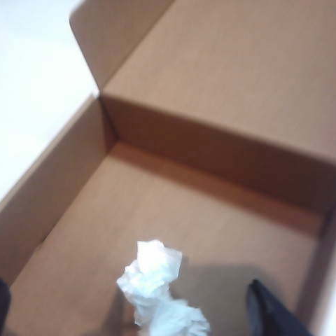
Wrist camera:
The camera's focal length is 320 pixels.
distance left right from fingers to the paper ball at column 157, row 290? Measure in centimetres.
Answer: right by 0.8
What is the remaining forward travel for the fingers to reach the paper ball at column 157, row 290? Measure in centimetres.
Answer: 6.2
